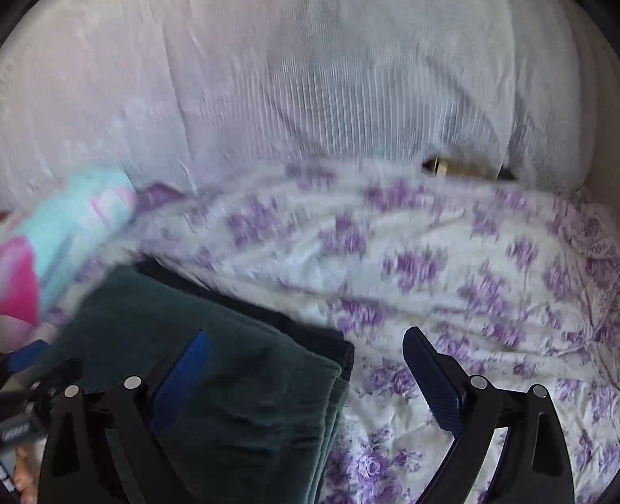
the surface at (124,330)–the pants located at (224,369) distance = 3.1 inches
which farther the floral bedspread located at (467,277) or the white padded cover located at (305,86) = the white padded cover
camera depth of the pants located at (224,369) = 4.2 inches
